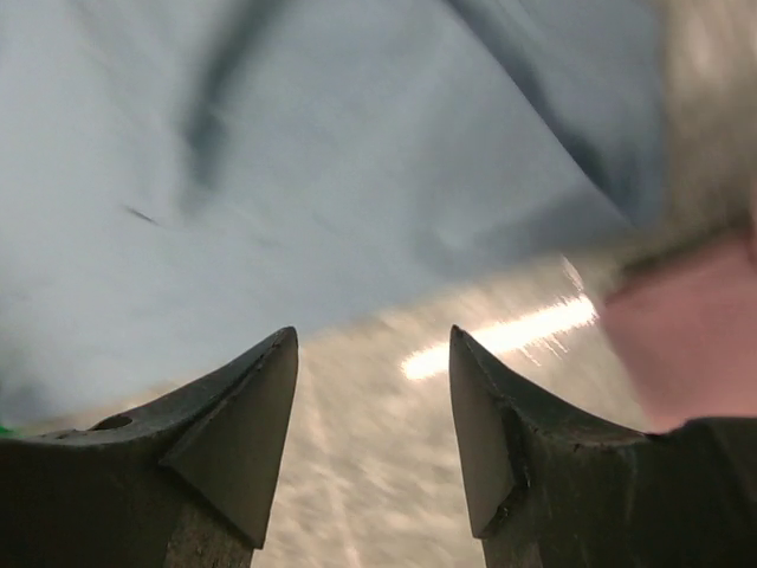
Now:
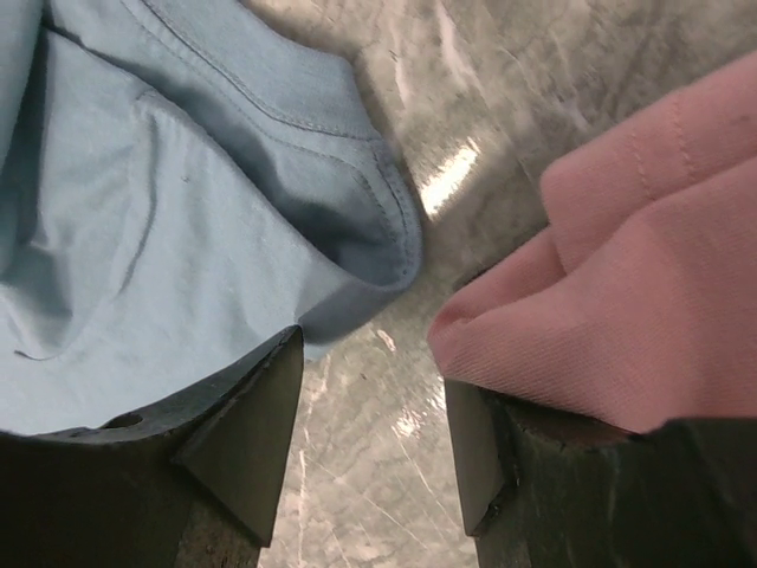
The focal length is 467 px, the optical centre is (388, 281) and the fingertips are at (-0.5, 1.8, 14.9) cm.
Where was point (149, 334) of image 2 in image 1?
[306, 223]
